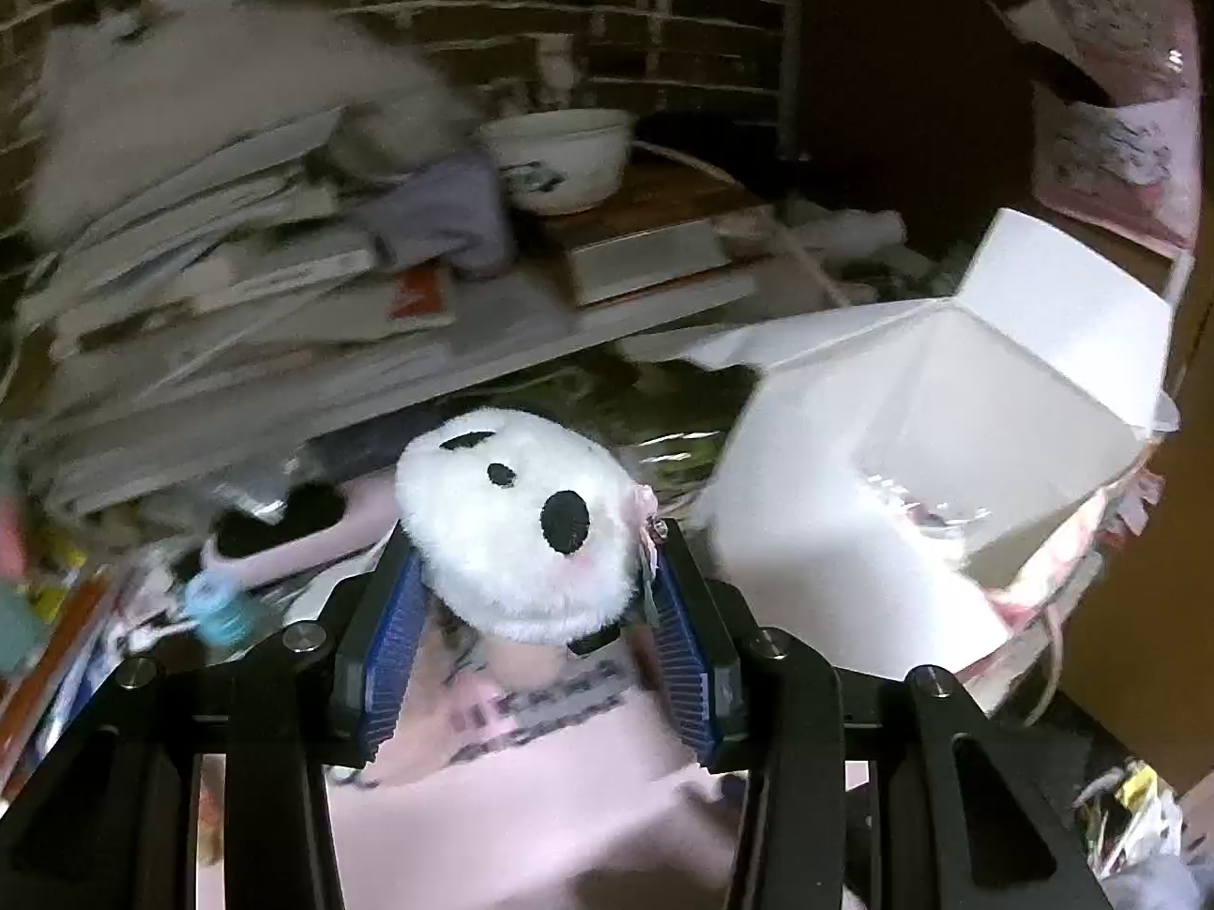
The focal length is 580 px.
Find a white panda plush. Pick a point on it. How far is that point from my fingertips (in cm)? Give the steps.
Where the fingertips would meet: pixel (527, 534), depth ≈ 13.1 cm
White panda plush: pixel (522, 522), depth ≈ 10.5 cm
Ahead = object depth - fingertip depth = 10.5 - 13.1 = -2.6 cm
Right of the fingertips ≈ -0.1 cm
Down from the fingertips ≈ -0.9 cm
Total distance = sqrt(ahead^2 + right^2 + down^2) = sqrt((-2.6)^2 + (-0.1)^2 + (-0.9)^2) = 2.8 cm
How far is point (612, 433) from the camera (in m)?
0.406
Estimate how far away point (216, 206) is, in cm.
30.4
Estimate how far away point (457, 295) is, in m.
0.401
